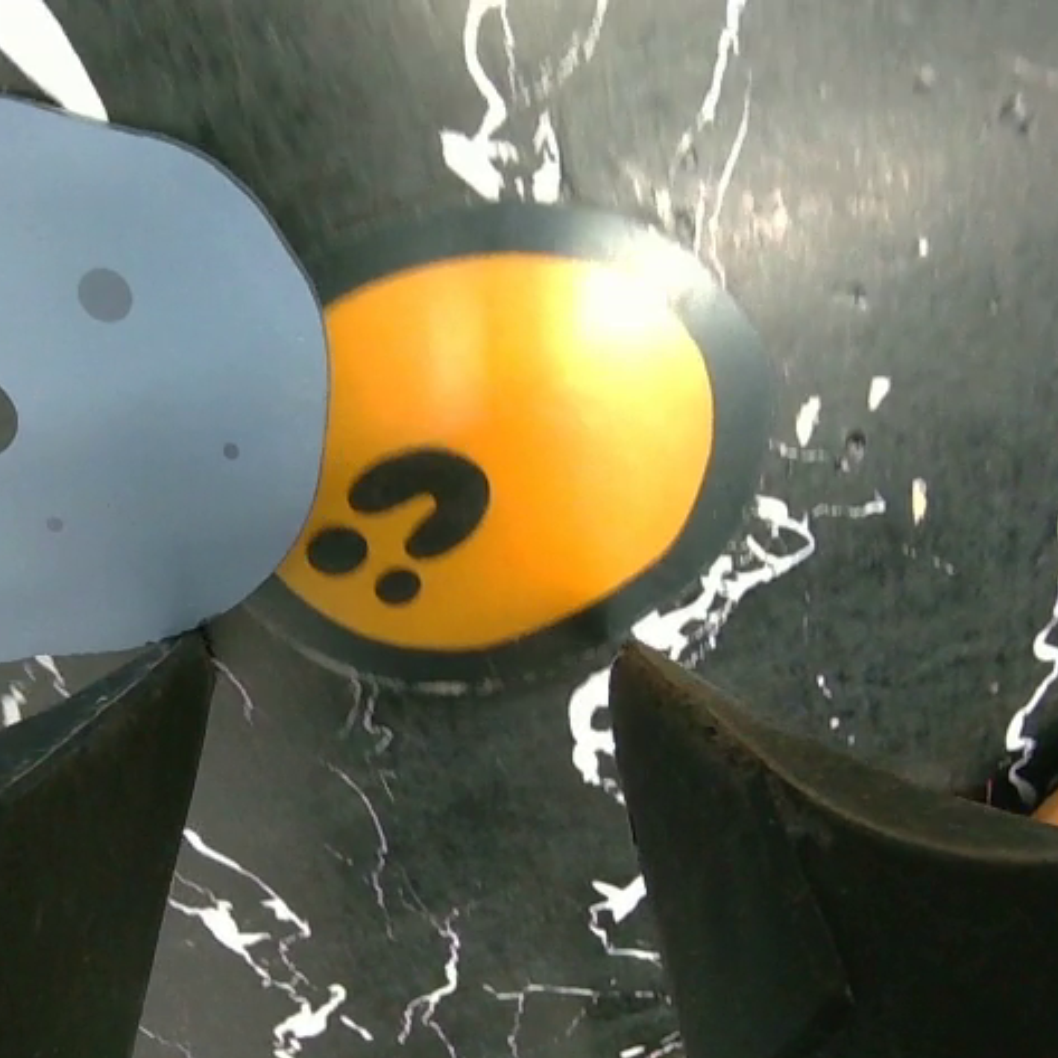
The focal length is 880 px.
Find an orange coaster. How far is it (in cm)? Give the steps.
Location: (497, 448)
Endpoints: (330, 418), (745, 497)
Apparent span = √((745 − 330)² + (497 − 418)²) = 422 px
Physical span ≈ 6.9 cm
Depth = focal length × physical span ÷ apparent span = 880 × 6.9 ÷ 422 = 14.4 cm
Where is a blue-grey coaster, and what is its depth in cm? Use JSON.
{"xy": [5, 370], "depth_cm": 11.9}
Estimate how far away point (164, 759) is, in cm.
12.5
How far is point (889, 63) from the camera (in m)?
0.114
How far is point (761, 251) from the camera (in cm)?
12.5
